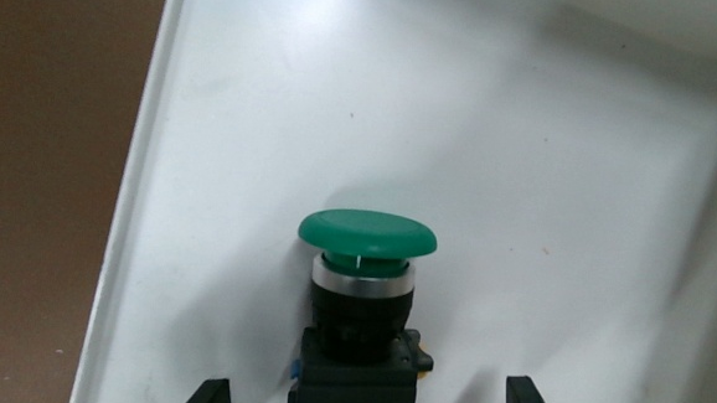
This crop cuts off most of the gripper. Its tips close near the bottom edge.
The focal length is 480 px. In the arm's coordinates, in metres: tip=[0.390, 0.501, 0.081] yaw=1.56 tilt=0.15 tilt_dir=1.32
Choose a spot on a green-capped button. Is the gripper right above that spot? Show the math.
Green-capped button: at (365, 242)
Going straight down, the gripper lands at: (368, 387)
Offset right in the picture ≈ -0.003 m
Offset up in the picture ≈ 0.057 m
Picture right, in the arm's axes = (cos(yaw), sin(yaw)) = (cos(1.56), sin(1.56)) = (0.011, 1.000)
Picture up, in the arm's axes = (-sin(yaw), cos(yaw)) = (-1.000, 0.011)
Move = offset right × picture right + offset up × picture up = -0.003 × (0.011, 1.000) + 0.057 × (-1.000, 0.011) = (-0.057, -0.002) m
New position = tip + move = (0.390, 0.501) + (-0.057, -0.002) = (0.333, 0.499) m
Distance to move = √((-0.057)² + (-0.002)²) = 0.057 m
Lined up (within 0.02 m)? 0.057 ≥ 0.02, so no
